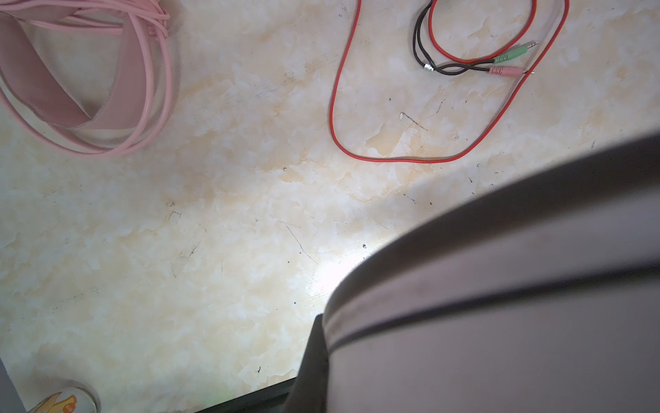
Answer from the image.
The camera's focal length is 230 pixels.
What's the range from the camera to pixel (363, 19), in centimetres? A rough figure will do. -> The scene depth at pixel (363, 19) is 25 cm.
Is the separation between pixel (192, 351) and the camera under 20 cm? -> No.
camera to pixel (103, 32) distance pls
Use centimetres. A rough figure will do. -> The range from the camera to pixel (103, 32) is 26 cm.
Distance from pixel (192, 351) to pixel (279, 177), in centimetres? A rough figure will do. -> A straight line from pixel (279, 177) to pixel (192, 351) would be 23 cm long.
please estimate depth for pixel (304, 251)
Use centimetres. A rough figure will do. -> Pixel (304, 251) appears at a camera distance of 27 cm.
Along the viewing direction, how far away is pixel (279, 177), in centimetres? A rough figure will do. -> Pixel (279, 177) sits 27 cm from the camera.
